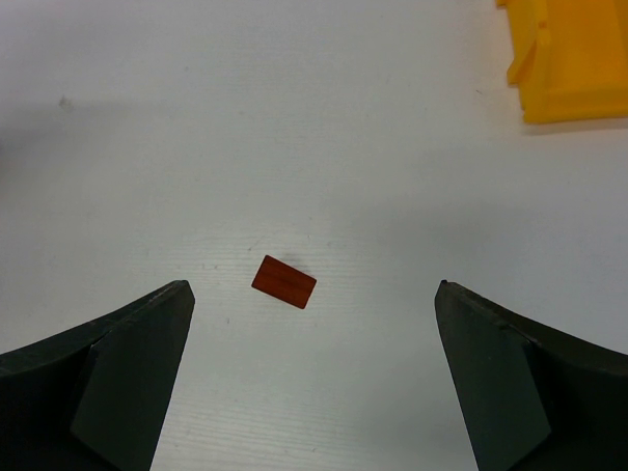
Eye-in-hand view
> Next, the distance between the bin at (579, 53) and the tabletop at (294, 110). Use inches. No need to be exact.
11 in
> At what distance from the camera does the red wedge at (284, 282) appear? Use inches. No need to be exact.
14 in
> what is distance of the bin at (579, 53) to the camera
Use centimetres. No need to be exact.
38 cm
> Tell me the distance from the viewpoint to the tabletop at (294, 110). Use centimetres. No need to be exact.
41 cm
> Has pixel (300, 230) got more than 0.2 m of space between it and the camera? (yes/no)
yes
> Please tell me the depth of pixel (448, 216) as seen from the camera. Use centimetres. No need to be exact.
37 cm
